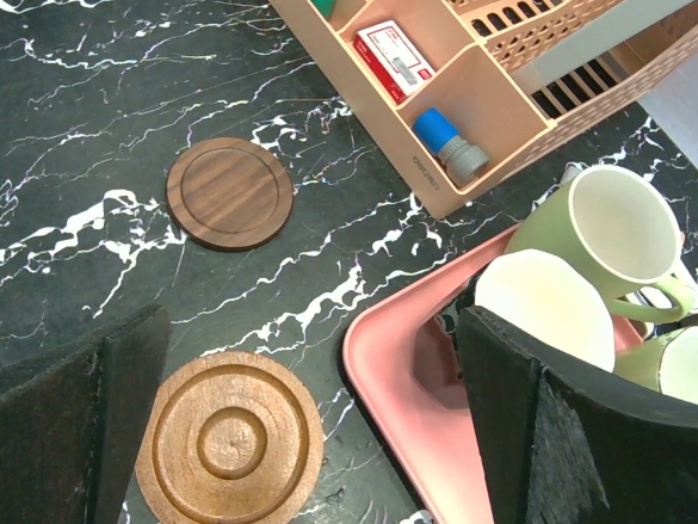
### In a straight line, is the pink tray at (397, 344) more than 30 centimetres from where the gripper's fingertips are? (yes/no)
No

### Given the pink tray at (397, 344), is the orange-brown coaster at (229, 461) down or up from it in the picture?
Down

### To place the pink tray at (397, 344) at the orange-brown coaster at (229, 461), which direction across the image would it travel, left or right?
Left

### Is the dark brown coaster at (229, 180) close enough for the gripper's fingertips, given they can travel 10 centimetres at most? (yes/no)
No

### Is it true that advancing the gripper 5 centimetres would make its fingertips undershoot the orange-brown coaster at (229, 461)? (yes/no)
No

